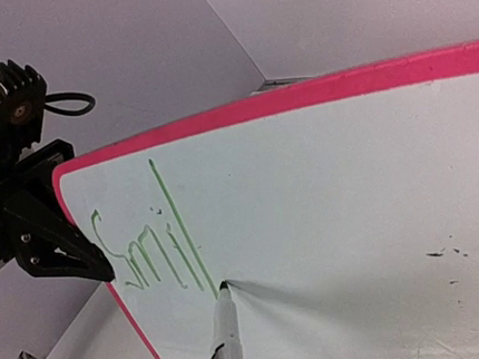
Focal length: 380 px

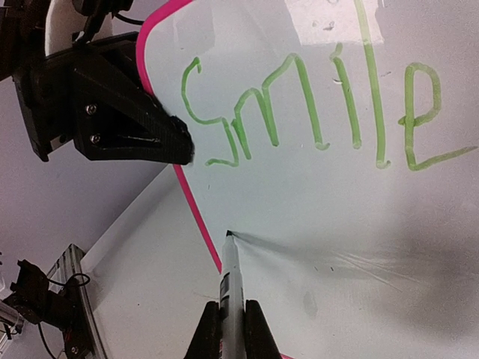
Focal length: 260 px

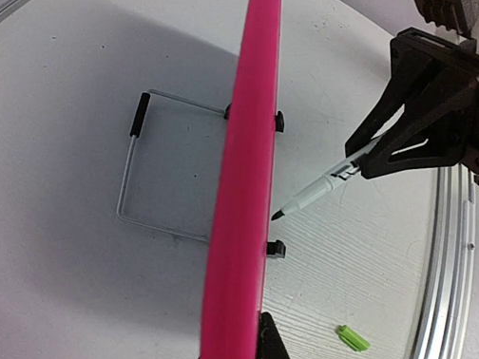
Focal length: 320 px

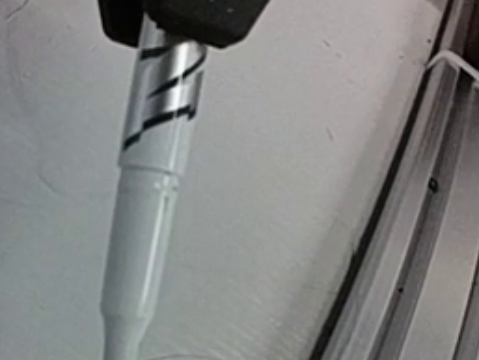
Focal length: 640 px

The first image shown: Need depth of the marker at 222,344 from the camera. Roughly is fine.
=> The marker at 222,344 sits about 109 millimetres away.
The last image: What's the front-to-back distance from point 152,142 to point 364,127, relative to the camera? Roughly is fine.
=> 173 millimetres farther.
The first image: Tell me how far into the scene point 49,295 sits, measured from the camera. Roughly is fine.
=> About 614 millimetres from the camera.
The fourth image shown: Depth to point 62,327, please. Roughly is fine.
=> Close to 161 millimetres.
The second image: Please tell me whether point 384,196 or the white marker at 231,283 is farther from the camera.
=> The white marker at 231,283 is the farther one.
